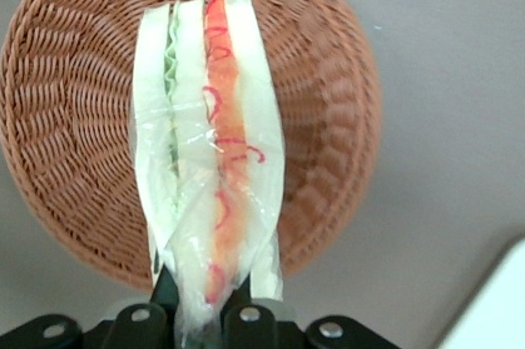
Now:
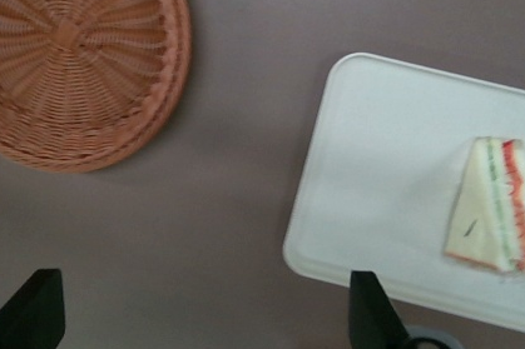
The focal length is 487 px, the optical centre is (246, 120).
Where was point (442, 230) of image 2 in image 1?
out of view
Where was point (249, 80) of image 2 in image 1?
[403, 225]
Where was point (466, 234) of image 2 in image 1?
out of view
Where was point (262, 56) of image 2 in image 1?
[429, 202]
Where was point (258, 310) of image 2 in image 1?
out of view
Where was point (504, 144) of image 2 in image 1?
out of view
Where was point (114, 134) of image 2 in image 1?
hidden
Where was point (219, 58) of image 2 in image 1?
[375, 188]
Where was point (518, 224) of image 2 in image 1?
out of view
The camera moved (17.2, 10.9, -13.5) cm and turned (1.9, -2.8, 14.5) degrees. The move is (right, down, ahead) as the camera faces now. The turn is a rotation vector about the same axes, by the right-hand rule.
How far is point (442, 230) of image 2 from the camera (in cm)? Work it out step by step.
Match in image 1: out of view, so can't triangulate
Depth ≈ 54.8 cm
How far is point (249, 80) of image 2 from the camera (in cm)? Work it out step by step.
Match in image 1: (403, 225)
Lens distortion: small
Corrected for the turn = (403, 225) rotated by (-1.9, 2.8, -14.5) degrees = (455, 197)
Parallax in x = 455 - 249 = 206 px
Pixels from centre = 455 - 246 = 209 px
Depth = (focal length × move right - pixels from centre × move ahead) / parallax = (487 × 17.2 - 209 × (-13.5)) / 206 = (8376.4 - (-2821.5)) / 206 = 11197.9 / 206 = 54.4 cm
